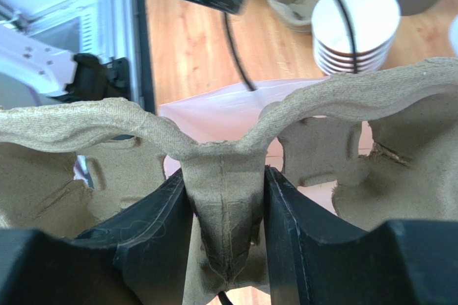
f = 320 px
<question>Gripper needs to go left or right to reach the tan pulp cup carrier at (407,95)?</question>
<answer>right</answer>
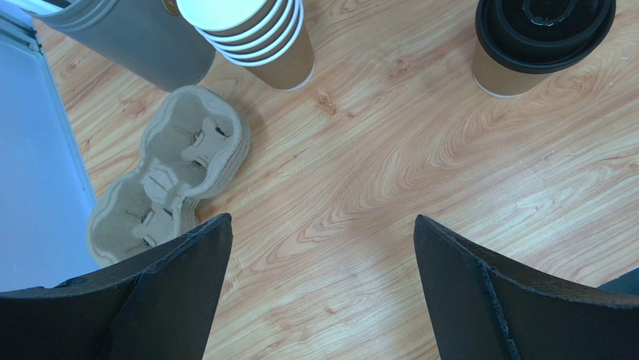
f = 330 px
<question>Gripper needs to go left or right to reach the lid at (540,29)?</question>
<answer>right</answer>
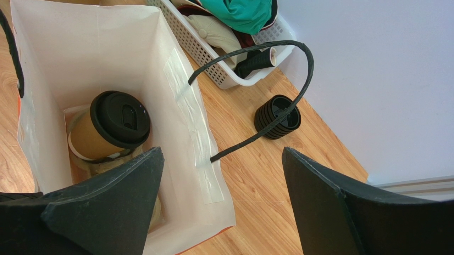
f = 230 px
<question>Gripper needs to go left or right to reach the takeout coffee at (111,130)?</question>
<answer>left</answer>
